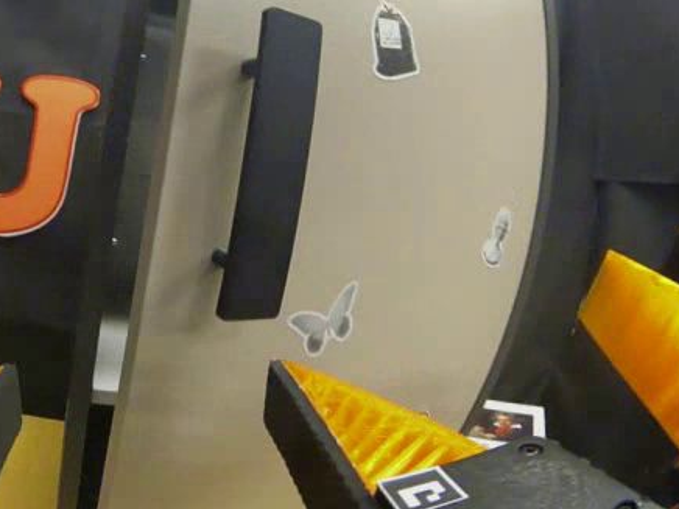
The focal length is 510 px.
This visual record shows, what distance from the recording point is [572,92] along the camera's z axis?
1.040 meters

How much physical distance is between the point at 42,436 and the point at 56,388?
10.2 centimetres

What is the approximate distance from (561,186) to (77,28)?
105.2 centimetres

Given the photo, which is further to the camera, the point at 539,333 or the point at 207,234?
the point at 539,333

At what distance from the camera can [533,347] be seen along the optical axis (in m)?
1.154

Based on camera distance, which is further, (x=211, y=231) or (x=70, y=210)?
(x=70, y=210)

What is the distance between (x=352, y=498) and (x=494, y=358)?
35.1cm

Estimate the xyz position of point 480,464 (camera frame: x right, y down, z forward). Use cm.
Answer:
(3.4, 5.1, 9.5)

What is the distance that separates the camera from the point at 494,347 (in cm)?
40.9

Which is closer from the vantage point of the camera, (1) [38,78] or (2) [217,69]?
(2) [217,69]

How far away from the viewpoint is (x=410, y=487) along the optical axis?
89 mm

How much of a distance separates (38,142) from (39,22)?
22.5cm

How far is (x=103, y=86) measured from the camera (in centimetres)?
63.7

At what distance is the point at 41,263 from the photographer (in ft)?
2.081

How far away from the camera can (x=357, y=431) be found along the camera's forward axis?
0.120 meters

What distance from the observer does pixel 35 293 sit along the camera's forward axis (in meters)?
0.639

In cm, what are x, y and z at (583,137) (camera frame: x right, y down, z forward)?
(61.1, -26.4, 108.0)
